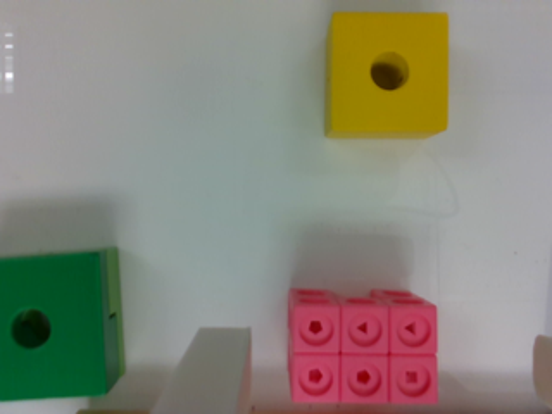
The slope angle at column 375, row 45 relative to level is 5 deg.
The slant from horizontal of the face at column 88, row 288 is 2 deg.
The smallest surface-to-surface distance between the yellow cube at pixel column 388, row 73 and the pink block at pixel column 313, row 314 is 69 millimetres.
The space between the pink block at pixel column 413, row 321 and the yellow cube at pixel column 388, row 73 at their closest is 70 millimetres.
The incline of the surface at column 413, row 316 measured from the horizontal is 11 deg.
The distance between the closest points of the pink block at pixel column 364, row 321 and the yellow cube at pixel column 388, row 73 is 70 millimetres.
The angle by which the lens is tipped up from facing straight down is 1 deg.
